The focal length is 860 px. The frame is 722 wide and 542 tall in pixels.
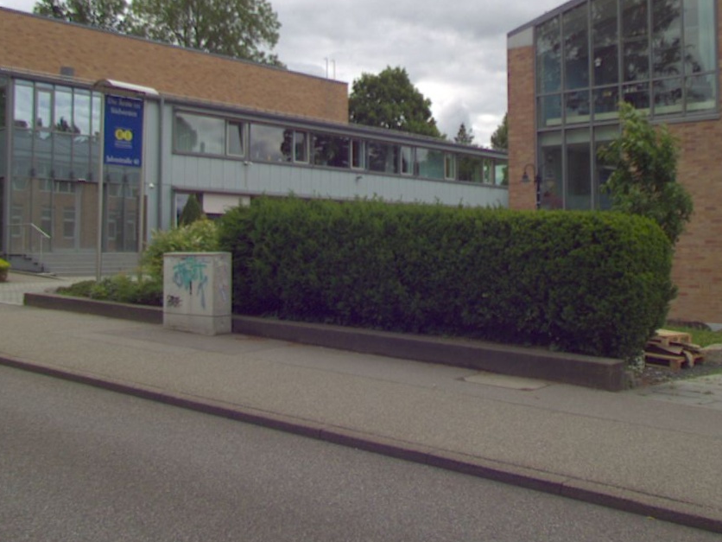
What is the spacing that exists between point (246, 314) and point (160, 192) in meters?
21.4

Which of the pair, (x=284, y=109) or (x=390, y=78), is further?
(x=390, y=78)

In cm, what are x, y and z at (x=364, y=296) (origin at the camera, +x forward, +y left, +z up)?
(1062, -4, -30)

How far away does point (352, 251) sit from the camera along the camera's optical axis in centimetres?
1060

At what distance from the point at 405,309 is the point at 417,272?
60 cm

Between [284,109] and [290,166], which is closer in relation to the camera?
[290,166]

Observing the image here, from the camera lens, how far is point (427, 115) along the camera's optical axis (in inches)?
2534

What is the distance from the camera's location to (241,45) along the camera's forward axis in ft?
187

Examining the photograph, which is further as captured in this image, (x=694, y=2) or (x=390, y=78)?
(x=390, y=78)

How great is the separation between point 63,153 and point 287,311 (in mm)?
19927

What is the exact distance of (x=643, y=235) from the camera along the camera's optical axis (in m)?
8.55

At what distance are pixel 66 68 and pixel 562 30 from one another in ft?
64.6

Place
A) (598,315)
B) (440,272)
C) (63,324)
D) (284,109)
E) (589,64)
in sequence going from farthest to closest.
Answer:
1. (284,109)
2. (589,64)
3. (63,324)
4. (440,272)
5. (598,315)

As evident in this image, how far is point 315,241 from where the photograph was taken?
36.0 feet

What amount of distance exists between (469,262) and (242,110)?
26.6 metres

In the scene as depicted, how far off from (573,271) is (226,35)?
55.2m

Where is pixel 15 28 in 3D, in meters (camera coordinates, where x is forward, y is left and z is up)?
(32.64, 13.38, 9.12)

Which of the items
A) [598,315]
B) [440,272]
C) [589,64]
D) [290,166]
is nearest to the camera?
[598,315]

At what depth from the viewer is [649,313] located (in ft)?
28.2

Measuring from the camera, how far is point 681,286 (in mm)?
9061

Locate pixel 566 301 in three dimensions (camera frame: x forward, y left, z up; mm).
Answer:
(9048, -2143, -298)

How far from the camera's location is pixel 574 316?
8816 millimetres

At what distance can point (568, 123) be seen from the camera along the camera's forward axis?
65.7 feet
